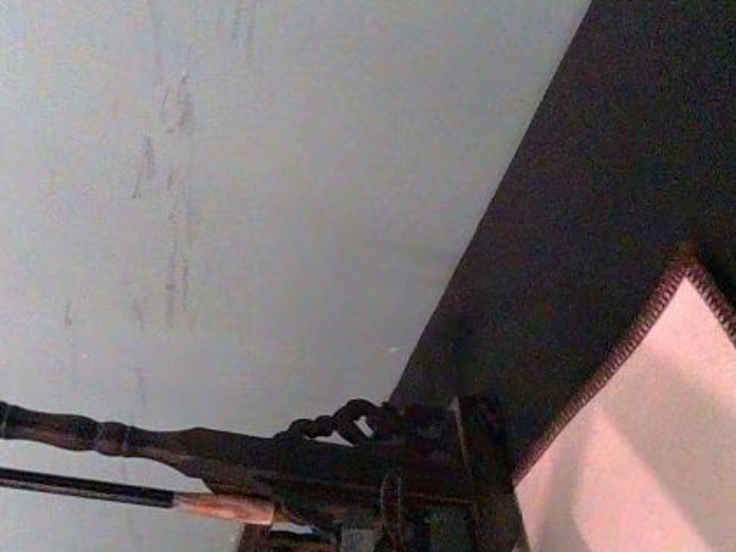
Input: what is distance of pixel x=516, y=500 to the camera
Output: 0.278 metres.
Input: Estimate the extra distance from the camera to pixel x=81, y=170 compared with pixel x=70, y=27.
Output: 0.048 metres.
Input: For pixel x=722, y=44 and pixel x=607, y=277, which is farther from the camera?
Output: Pixel x=607, y=277.
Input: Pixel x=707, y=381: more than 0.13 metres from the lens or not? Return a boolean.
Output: True
